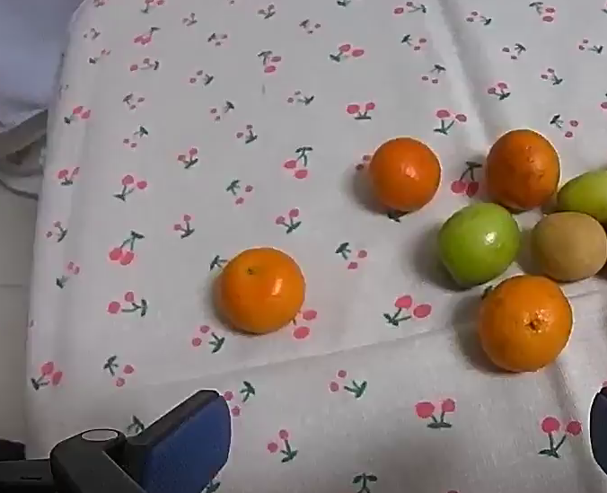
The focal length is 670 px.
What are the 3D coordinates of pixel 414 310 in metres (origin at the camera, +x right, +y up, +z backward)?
(0.042, -0.024, -0.253)

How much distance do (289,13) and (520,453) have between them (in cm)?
27.4

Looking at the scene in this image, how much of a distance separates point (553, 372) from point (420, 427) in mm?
52

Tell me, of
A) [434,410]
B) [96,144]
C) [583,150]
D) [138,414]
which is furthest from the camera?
[96,144]

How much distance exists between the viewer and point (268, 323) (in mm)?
251

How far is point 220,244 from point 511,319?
131 millimetres

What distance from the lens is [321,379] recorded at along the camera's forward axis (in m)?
0.244

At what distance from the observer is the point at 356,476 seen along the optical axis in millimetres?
222

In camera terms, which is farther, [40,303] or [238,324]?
[40,303]

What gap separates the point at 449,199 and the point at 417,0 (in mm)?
143

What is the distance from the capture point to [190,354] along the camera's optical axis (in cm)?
26.3

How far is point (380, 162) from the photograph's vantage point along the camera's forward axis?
26.9 centimetres

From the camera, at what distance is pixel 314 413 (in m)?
0.238

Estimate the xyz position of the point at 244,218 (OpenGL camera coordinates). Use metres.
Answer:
(-0.026, 0.012, -0.295)

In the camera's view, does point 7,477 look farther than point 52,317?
No

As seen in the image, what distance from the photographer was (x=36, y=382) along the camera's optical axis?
0.269 metres

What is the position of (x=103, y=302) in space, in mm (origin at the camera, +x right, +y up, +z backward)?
(-88, -24, -284)

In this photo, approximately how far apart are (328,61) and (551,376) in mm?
202

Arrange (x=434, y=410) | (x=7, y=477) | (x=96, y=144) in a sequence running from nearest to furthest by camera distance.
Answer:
(x=7, y=477), (x=434, y=410), (x=96, y=144)

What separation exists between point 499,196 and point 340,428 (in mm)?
112

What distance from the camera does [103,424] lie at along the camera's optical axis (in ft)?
0.825

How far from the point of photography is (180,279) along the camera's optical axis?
284 mm

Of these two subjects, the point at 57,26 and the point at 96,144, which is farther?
the point at 57,26
